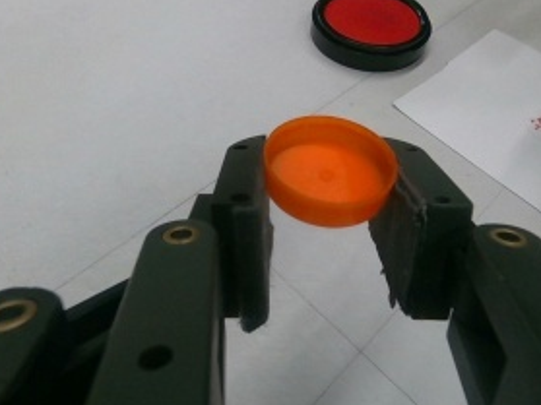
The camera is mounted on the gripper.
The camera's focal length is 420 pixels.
what depth is pixel x=377, y=154 at
I need it in mm. A rough figure will do. It's 85 mm away.
what depth is pixel x=303, y=93 at
I need it in mm. A rough figure will do. It's 221 mm away.
what depth is pixel x=505, y=6 at
I need it in mm. A rough figure will do. It's 277 mm away.
what depth is pixel x=187, y=179 at
I need it in mm. A rough figure will do. It's 187 mm away.
what depth is pixel x=315, y=55 at
I need it in mm. A rough figure will do. It's 240 mm away.
